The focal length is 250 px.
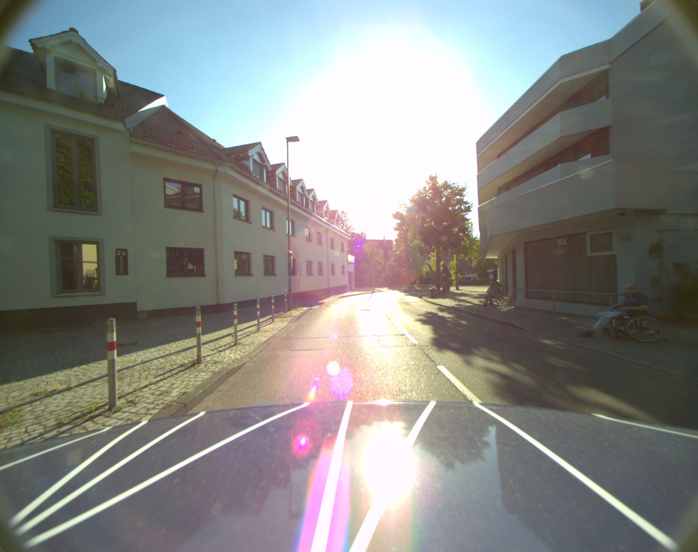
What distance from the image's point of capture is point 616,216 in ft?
22.1

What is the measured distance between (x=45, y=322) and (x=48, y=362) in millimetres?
4366

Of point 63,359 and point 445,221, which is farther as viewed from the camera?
point 445,221

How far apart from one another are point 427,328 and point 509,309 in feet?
20.3

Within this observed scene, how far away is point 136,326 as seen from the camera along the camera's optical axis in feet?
29.2

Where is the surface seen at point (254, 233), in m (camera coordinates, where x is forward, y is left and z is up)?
(13.70, 5.35, 2.53)

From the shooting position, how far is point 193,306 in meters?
10.6

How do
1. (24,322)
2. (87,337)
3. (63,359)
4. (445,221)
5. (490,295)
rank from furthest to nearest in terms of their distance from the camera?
1. (445,221)
2. (490,295)
3. (24,322)
4. (87,337)
5. (63,359)

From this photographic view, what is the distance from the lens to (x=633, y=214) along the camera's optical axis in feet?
21.9

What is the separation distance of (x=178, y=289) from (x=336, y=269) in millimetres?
18731

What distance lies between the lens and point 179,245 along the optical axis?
33.7 ft

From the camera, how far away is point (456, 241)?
61.3 ft

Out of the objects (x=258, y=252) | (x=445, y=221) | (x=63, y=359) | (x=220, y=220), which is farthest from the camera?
(x=445, y=221)

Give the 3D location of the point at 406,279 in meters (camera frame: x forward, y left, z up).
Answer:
(43.81, -10.00, -0.07)

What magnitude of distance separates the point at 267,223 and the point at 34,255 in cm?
970

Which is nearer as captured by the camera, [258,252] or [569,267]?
[569,267]

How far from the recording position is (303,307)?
1447 centimetres

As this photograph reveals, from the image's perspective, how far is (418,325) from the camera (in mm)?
8554

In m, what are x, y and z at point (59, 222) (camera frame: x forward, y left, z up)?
(8.21, 9.74, 1.88)

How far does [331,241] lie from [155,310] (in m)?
19.6

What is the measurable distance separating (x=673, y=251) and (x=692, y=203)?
194 cm

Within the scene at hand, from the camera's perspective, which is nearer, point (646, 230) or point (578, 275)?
point (646, 230)

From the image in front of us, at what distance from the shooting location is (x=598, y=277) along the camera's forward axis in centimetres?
827
